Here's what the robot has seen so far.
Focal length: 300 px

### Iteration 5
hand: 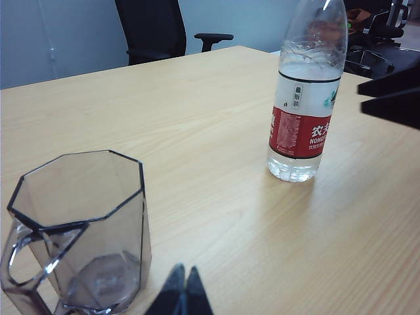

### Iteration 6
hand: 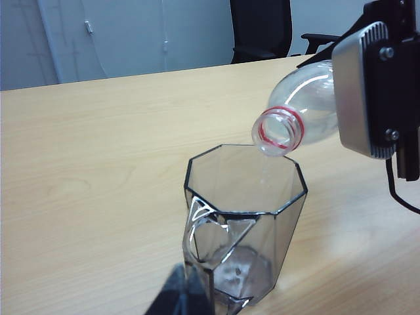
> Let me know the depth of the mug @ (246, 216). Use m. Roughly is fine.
Depth: 0.16 metres.
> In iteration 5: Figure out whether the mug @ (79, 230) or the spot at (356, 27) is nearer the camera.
The mug @ (79, 230).
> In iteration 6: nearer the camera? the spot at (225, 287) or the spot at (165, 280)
The spot at (225, 287) is closest.
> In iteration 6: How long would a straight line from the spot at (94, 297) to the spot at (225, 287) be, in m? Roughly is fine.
~0.11 metres
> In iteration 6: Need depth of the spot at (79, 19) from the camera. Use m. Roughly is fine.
I'd say 1.57 metres.
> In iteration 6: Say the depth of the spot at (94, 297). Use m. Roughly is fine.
About 0.23 metres.
